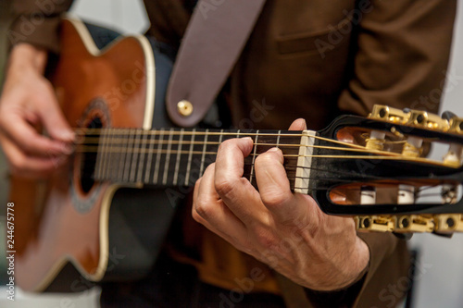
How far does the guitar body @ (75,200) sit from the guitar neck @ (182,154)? about 22.5 centimetres
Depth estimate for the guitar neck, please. about 69.2 centimetres
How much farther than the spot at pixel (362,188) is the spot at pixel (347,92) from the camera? about 16.4 centimetres
